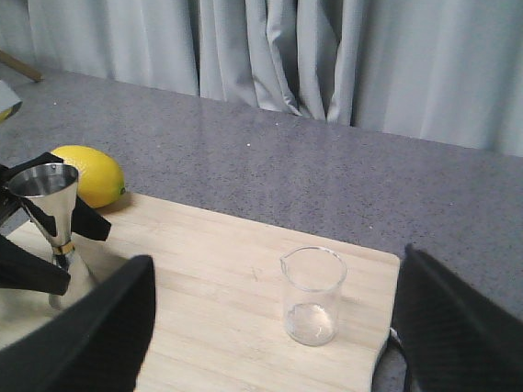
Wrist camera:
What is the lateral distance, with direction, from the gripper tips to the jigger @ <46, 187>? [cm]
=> 17.6cm to the left
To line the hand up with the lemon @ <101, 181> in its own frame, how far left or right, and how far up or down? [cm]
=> 18.0cm to the left, 10.8cm down
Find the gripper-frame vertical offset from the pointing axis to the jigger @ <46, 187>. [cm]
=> 6.7cm down
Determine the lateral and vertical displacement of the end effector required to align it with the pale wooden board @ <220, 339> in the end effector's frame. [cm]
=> 4.7cm to the left, 17.9cm down
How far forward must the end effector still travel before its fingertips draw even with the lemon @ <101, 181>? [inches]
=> 12.8in
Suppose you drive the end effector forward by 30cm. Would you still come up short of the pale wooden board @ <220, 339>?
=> no
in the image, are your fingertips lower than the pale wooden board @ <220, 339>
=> no
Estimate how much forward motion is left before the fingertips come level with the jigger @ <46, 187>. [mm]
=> 216mm
